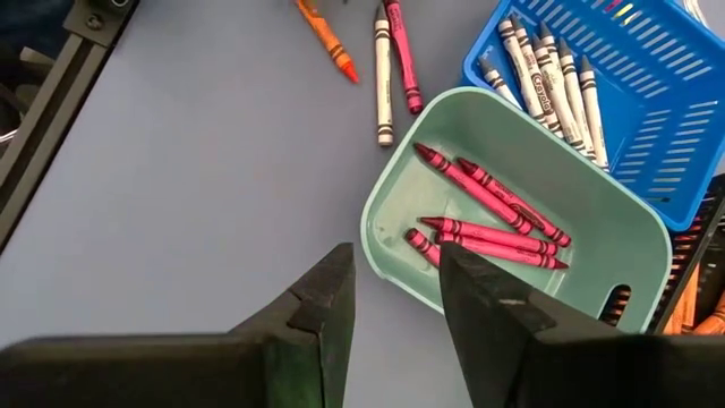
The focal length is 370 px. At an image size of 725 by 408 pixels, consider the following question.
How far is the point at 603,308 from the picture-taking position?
0.208 meters

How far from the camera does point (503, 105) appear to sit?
178 mm

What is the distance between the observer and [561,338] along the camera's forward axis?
5.7 centimetres

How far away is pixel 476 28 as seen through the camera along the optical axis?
0.803 ft

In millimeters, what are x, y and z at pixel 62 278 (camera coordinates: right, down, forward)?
(-160, 40, 195)

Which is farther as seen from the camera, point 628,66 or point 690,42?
point 628,66

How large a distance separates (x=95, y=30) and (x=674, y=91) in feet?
1.159

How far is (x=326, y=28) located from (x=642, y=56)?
0.660 feet

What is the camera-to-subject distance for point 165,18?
0.695ft

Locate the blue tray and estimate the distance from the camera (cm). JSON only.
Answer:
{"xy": [634, 102], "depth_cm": 26.0}

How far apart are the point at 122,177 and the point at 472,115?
193 millimetres

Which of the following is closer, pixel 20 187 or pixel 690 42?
pixel 20 187

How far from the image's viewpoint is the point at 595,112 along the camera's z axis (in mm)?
246

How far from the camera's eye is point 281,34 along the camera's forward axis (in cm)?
22.2

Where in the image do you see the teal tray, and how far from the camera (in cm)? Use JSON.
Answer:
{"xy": [595, 210], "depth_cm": 21.2}

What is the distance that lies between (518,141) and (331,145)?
105 millimetres

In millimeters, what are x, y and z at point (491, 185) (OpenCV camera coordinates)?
(79, -11, 229)

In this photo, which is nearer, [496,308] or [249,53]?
[496,308]

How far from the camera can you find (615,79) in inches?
10.11
